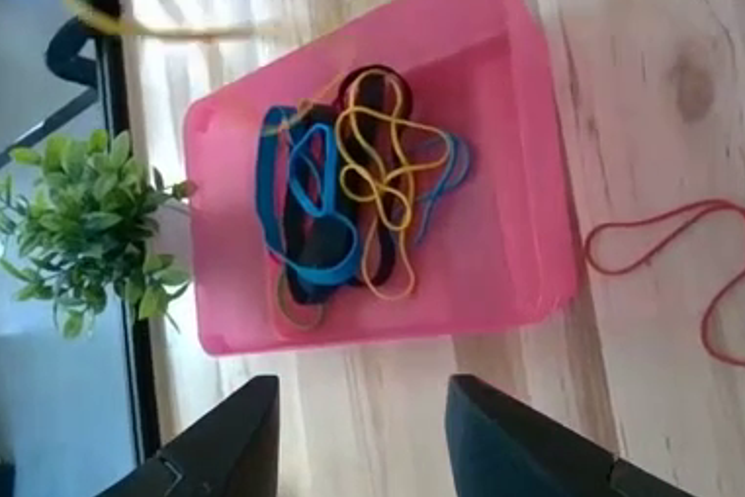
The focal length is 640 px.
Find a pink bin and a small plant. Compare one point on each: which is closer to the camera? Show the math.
Pink bin: at (454, 36), depth: about 38.0 cm
Small plant: at (81, 225), depth: about 43.8 cm
Depths: 38.0 < 43.8
Closer to the camera: pink bin
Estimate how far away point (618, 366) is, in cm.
32.8
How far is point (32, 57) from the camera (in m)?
2.668
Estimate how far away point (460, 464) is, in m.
0.098
